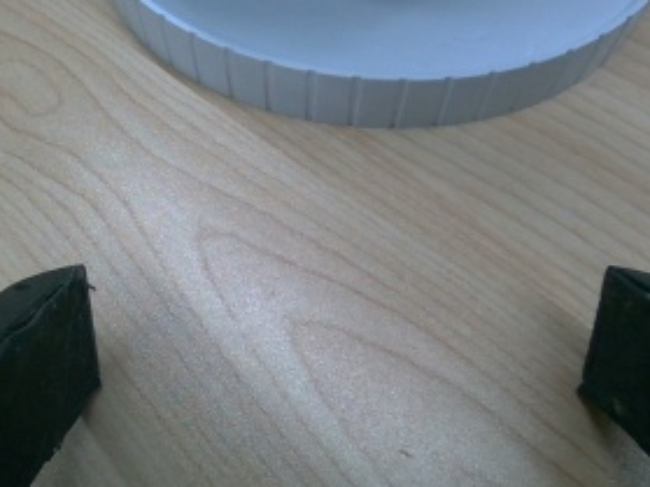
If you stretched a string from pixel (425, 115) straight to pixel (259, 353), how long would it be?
Approximately 67 mm.

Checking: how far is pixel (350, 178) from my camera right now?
About 116 mm.

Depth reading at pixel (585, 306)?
I'd estimate 104 mm.

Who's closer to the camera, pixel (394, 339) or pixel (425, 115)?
Going with pixel (394, 339).

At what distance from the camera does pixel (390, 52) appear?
I'd estimate 118 mm.

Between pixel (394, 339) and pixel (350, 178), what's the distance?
About 38 mm.

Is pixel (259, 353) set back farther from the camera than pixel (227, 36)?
no

